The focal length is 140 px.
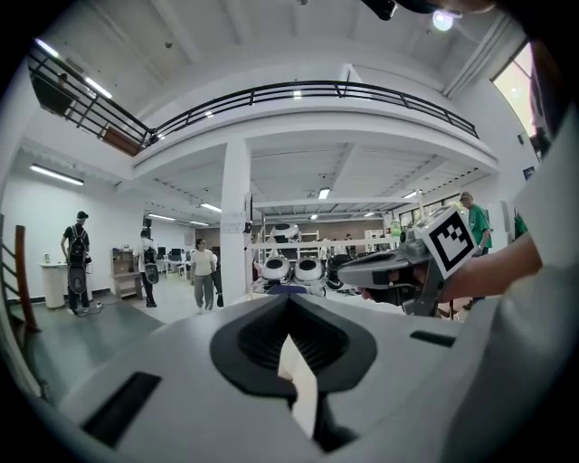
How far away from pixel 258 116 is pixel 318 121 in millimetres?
695

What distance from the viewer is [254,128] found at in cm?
133.2

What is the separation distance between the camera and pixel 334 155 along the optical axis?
2099 millimetres

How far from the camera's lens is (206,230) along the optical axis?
16.488 feet

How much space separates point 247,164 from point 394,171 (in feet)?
10.268

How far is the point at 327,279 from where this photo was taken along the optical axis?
1336mm

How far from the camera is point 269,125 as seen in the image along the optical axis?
1321mm

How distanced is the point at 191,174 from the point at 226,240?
82.99 inches

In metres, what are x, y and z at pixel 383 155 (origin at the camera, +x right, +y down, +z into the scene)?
(1.724, -1.343, 2.011)

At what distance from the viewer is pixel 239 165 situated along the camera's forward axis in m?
1.312

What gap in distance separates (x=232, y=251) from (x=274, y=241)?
41.5cm

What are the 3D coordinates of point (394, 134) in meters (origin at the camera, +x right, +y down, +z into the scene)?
(1.283, -1.152, 1.192)

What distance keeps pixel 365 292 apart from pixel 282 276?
1199 millimetres

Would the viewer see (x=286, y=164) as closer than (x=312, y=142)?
No

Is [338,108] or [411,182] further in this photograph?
[411,182]

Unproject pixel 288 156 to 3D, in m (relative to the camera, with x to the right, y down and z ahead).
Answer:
(-0.002, -1.234, 2.148)

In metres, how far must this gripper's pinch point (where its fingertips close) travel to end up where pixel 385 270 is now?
0.120

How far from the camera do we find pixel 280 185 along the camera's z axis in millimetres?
3355

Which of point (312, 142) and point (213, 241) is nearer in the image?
point (312, 142)

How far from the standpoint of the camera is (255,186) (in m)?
3.293

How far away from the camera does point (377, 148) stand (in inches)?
72.22

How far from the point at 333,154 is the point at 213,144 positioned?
1814 millimetres

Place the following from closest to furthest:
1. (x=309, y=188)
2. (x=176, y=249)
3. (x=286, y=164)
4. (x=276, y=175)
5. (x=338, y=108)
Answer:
(x=338, y=108)
(x=286, y=164)
(x=276, y=175)
(x=309, y=188)
(x=176, y=249)

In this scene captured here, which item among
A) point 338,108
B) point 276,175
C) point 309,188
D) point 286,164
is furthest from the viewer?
point 309,188

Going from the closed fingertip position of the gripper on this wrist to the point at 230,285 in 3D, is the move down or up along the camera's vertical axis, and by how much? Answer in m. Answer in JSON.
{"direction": "down", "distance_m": 0.495}

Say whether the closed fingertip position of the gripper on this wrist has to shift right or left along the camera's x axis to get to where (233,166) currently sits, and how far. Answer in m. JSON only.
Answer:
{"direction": "left", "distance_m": 0.583}

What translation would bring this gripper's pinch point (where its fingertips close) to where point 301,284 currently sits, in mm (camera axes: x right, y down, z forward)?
(123, 482, 1164)
